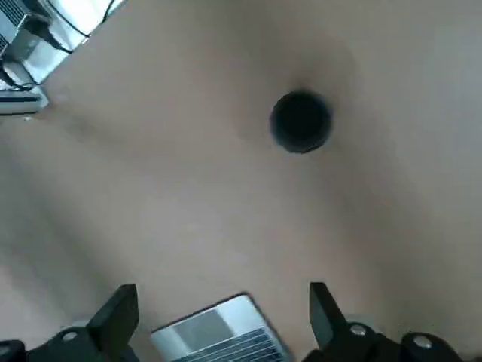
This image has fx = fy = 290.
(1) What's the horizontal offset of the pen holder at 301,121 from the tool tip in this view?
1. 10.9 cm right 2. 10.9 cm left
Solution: 1. 10.9 cm right
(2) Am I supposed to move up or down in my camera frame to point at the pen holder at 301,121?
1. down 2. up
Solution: 2. up
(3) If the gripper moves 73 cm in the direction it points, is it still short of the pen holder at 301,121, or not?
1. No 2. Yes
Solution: 1. No
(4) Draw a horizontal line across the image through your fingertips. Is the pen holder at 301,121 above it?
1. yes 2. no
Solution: 1. yes
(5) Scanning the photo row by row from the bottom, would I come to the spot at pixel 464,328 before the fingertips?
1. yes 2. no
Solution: 1. yes
